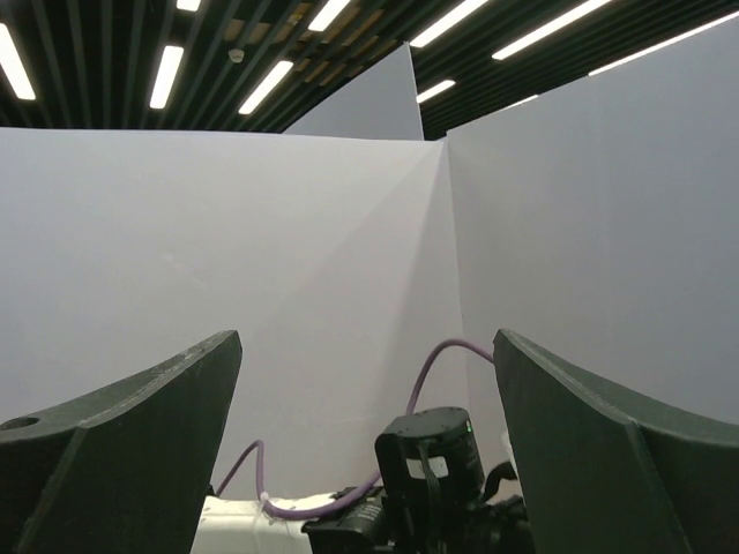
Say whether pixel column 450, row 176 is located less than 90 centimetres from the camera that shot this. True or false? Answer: false
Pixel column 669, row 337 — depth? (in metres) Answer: Its depth is about 0.74 metres.
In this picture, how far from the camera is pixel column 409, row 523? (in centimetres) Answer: About 32 centimetres.
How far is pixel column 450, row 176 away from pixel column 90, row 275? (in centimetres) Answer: I'd say 81 centimetres.
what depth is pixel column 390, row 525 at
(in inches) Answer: About 13 inches.
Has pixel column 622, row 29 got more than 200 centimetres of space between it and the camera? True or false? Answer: true
